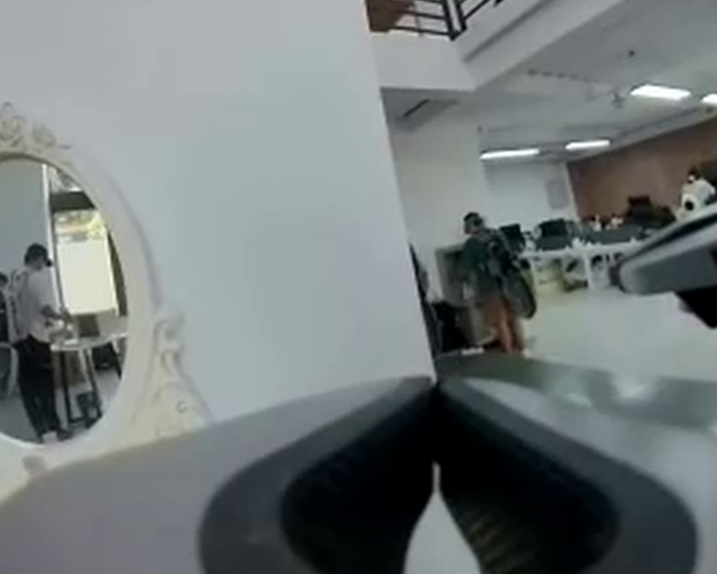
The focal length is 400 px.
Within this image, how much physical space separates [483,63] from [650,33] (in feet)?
5.152

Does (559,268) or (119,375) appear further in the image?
(559,268)

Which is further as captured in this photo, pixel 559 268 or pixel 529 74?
pixel 559 268

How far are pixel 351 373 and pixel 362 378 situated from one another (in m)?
0.034

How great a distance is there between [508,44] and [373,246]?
2762mm

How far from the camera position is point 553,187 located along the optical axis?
4975mm

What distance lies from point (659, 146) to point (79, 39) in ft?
19.185

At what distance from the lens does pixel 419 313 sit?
44.91 inches

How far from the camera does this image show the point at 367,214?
1073 mm

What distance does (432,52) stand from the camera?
308.6cm

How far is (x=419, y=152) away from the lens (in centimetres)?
416.0

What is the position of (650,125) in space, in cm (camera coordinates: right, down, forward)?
(385.3, -197.6, 420.4)

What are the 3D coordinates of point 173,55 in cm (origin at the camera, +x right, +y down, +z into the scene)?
(-46.3, -52.5, 84.2)

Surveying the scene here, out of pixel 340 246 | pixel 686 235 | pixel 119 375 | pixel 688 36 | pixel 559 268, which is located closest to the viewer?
pixel 686 235

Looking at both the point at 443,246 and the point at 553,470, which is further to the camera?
the point at 443,246

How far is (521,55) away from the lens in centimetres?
269.8

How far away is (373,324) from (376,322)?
11mm

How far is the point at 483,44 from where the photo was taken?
2929mm

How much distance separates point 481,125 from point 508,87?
108.1 centimetres

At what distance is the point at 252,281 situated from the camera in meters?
0.947

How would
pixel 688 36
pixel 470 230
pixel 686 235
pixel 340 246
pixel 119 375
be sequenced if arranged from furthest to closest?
pixel 470 230
pixel 688 36
pixel 340 246
pixel 119 375
pixel 686 235

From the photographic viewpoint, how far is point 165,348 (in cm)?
83.6

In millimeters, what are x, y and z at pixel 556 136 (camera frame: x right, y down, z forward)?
(2512, -1848, 4499)
